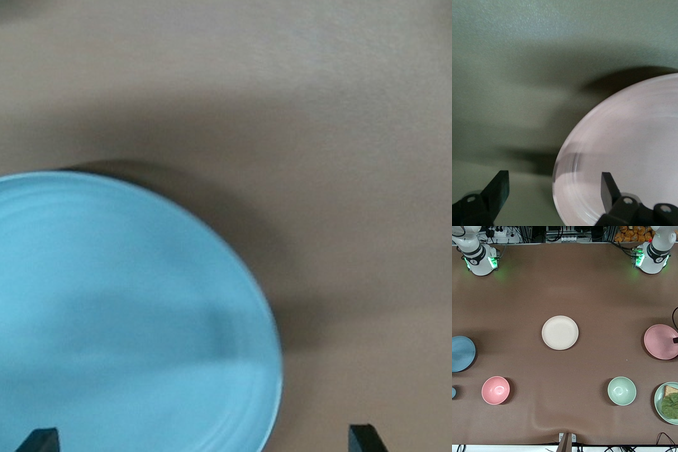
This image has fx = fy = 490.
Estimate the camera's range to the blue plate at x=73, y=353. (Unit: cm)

25.8 centimetres, roughly.

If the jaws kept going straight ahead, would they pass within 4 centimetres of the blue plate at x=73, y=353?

No.

